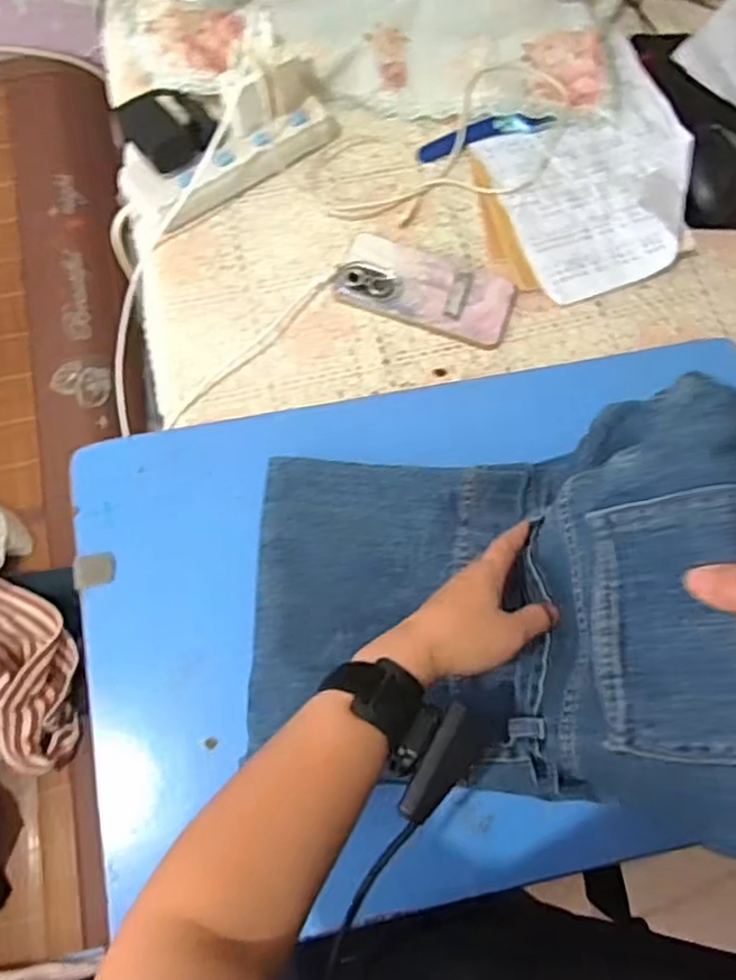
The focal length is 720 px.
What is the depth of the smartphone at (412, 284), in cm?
67.8
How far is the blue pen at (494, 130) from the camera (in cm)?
73.8
